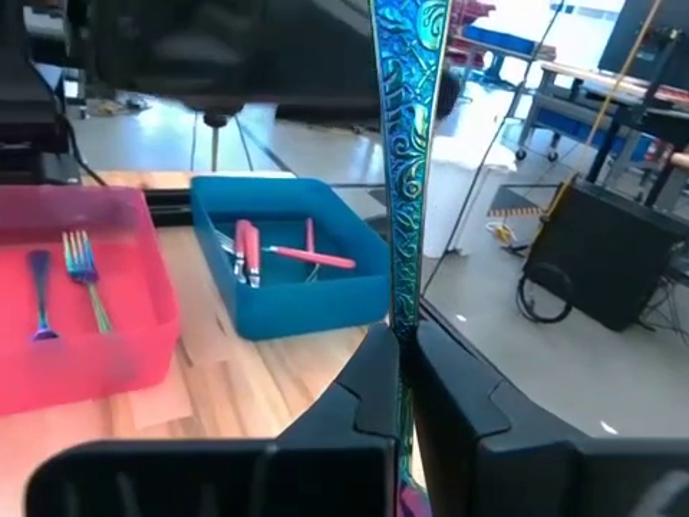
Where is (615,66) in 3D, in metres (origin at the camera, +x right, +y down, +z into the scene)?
(1.614, -1.143, 2.680)

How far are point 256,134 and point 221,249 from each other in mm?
3492

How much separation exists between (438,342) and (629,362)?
235.5 centimetres

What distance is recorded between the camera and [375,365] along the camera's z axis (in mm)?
80

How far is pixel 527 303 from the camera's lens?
221.4 centimetres

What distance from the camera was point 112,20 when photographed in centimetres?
11.6

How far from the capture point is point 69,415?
341mm

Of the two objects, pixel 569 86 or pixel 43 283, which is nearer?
pixel 43 283

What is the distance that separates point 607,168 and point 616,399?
2085 millimetres

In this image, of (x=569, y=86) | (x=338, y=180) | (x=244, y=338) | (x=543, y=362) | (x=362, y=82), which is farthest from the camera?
(x=569, y=86)

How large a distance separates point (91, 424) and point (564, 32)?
16.604 feet

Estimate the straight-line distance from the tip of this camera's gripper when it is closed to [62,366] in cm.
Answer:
30.5

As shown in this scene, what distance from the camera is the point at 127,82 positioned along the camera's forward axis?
0.125 m

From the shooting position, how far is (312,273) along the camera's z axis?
22.13 inches

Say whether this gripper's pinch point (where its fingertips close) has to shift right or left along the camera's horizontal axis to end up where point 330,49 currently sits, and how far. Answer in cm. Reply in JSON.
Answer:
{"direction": "left", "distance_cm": 1.8}

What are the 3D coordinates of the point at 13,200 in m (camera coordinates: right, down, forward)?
(-0.338, -0.059, 0.484)

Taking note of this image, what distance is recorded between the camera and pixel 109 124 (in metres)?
3.183

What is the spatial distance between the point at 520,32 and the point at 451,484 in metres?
5.404

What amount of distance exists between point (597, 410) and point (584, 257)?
2.615ft

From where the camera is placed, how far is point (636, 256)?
6.812 feet

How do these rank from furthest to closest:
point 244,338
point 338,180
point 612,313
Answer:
point 338,180
point 612,313
point 244,338

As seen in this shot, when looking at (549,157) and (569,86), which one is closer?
(569,86)

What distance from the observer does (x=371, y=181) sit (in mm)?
3343

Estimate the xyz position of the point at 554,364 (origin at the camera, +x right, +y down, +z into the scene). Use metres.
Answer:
(0.890, 0.446, 1.916)

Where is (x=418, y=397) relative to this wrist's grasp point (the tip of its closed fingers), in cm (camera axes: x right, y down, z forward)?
(-0.1, 0.8, -1.9)

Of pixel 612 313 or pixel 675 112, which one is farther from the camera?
pixel 675 112

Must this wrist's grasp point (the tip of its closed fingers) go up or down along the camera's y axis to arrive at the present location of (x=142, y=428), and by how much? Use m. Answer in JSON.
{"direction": "down", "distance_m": 0.105}
